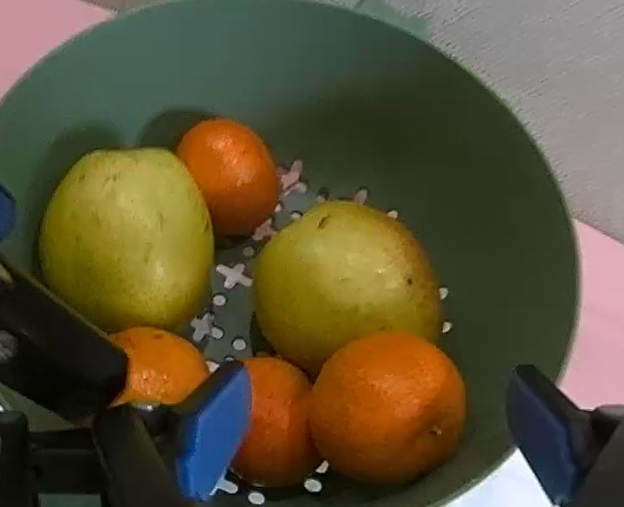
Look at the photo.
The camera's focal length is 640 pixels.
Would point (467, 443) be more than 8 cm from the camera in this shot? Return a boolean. true
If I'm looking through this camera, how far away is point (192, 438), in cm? 10.6 cm
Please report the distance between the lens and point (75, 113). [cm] 22.8 cm
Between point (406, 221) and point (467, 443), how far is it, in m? 0.122 m
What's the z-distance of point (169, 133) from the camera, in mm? 270 mm
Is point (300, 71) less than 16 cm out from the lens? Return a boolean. false
